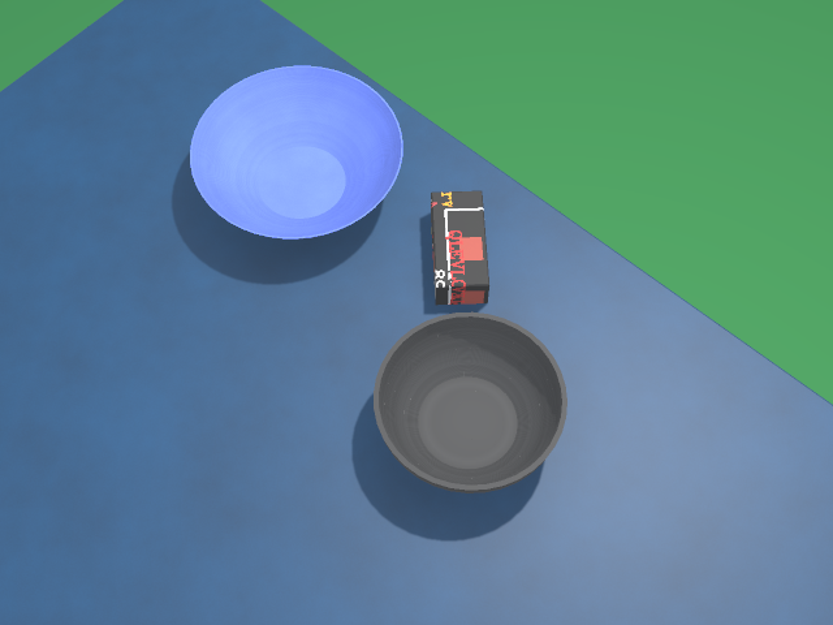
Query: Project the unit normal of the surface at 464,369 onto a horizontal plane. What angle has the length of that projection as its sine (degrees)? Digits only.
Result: 36
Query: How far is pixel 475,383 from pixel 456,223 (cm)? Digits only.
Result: 10.5
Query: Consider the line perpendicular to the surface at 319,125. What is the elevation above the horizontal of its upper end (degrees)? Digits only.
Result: 50
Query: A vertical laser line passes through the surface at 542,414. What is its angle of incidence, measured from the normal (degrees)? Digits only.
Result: 53
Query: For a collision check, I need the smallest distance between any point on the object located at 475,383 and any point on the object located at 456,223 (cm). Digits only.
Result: 2.9
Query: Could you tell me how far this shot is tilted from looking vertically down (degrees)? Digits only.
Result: 28
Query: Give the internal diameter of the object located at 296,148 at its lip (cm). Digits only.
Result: 13.4
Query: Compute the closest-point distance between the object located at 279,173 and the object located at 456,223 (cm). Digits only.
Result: 2.6
